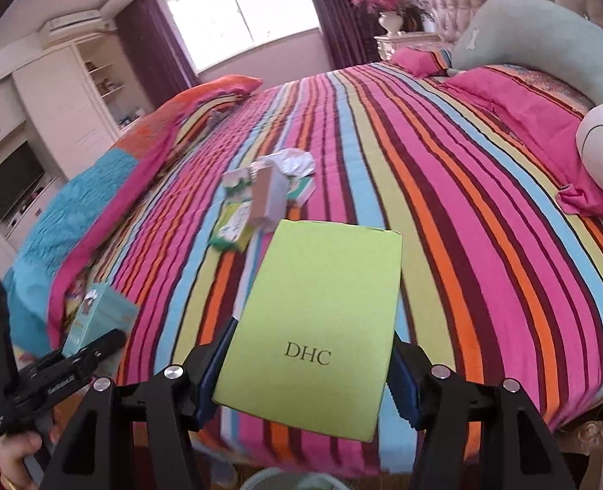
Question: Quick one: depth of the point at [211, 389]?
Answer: ~7.4 cm

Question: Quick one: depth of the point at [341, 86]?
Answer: ~89.9 cm

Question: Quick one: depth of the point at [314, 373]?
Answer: ~7.6 cm

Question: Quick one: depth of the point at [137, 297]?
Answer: ~38.1 cm

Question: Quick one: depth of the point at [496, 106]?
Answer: ~42.0 cm

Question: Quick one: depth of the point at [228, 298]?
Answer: ~31.0 cm

